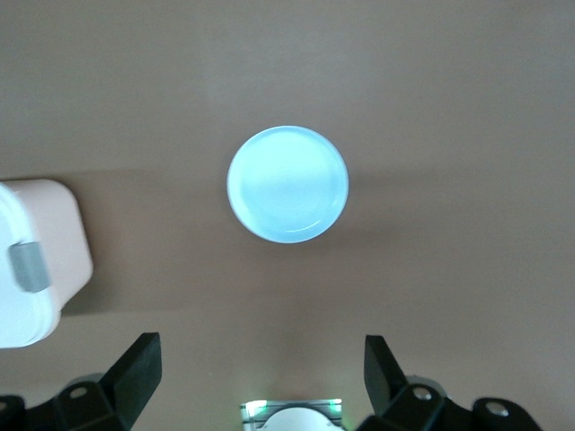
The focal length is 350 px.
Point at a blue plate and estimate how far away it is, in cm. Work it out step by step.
Location: (287, 183)
Endpoints: (226, 184), (348, 184)
Span in pixels = 348 − 226 = 122 px
Actual span ≈ 18.8 cm
Depth = focal length × actual span / span in pixels = 350 × 18.8 / 122 = 53.9 cm
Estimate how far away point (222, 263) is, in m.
0.598
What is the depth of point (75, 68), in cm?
51.7
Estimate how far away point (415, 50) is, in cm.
49.3
